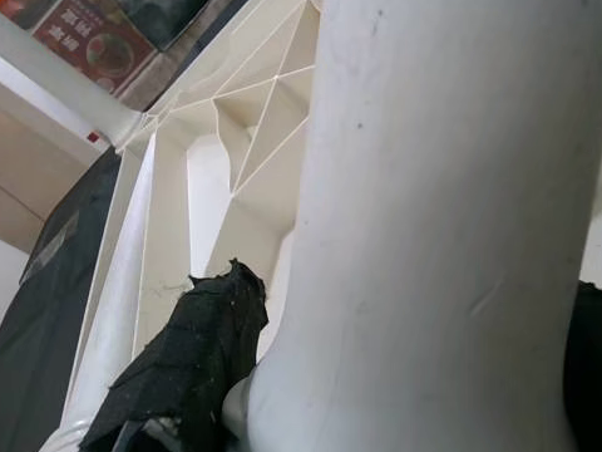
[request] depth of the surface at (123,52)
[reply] 106.0 cm
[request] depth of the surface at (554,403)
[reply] 6.0 cm
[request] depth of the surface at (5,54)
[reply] 49.3 cm
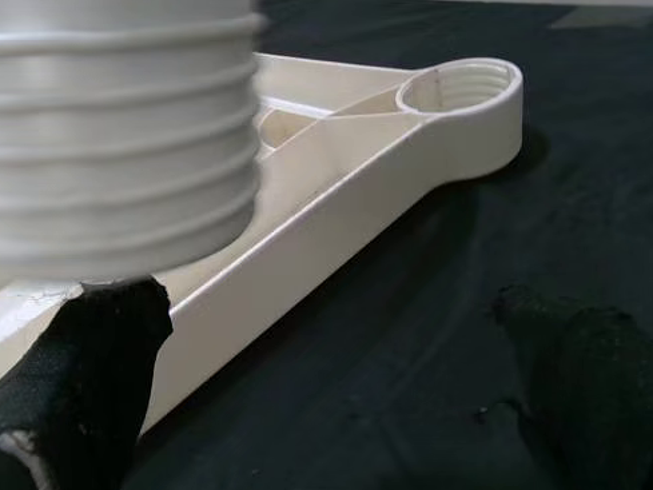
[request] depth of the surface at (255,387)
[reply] 19.0 cm
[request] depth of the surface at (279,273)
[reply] 20.1 cm
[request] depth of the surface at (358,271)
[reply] 22.5 cm
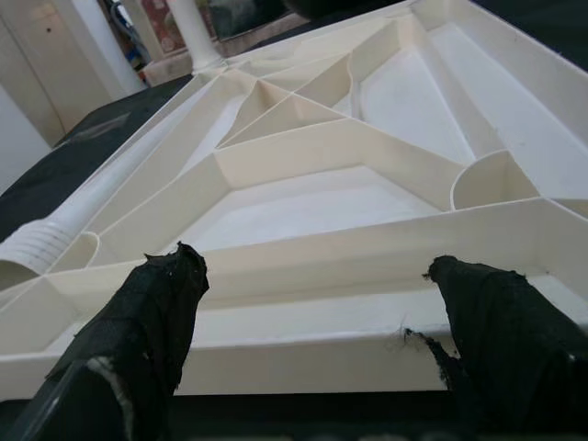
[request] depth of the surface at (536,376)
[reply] 6.3 cm
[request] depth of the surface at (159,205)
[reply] 23.7 cm
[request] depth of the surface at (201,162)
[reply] 25.4 cm
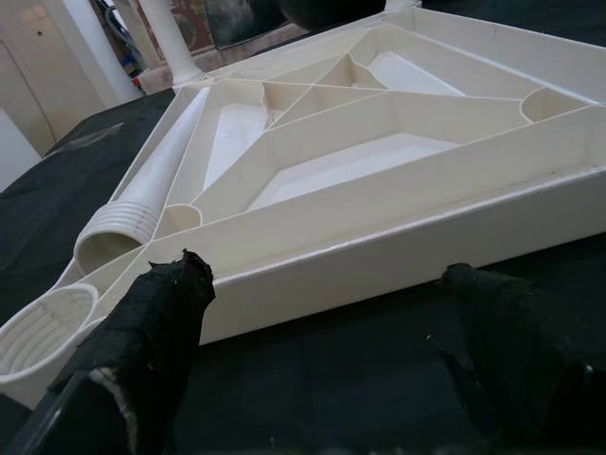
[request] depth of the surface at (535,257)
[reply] 15.5 cm
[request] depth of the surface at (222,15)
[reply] 95.2 cm
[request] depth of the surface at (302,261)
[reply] 14.2 cm
